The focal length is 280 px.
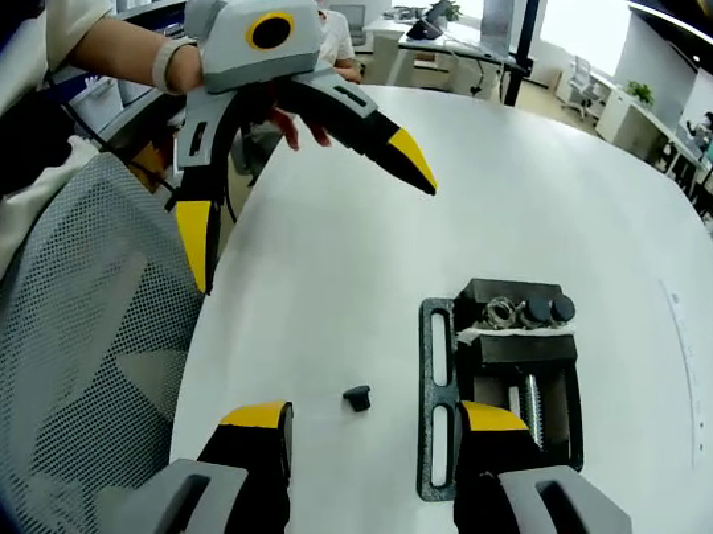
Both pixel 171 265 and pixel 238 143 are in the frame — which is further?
pixel 238 143

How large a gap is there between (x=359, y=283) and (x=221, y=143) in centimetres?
15.0

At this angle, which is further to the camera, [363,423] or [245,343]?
[245,343]

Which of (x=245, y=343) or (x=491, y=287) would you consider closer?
(x=491, y=287)

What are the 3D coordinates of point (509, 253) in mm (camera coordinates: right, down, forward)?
(152, -15, 249)

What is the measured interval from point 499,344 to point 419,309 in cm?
7.4

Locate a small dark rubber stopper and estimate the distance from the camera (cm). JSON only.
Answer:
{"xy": [357, 397], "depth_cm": 16.5}

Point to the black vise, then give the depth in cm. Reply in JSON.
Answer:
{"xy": [434, 393], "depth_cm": 17.3}

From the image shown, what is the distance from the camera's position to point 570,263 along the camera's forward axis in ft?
0.792

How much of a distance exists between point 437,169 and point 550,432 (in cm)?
30.6

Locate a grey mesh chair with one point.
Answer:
(65, 335)

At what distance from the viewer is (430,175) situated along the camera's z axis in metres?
0.180

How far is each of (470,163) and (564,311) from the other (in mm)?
260

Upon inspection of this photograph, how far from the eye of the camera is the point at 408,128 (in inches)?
15.34

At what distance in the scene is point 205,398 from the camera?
17.3 centimetres

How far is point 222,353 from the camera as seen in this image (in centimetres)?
19.5

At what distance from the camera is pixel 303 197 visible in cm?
29.4

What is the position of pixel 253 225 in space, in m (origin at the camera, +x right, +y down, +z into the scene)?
(-0.106, -0.043, 0.272)

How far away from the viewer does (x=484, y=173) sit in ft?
1.070

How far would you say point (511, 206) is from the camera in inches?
11.39
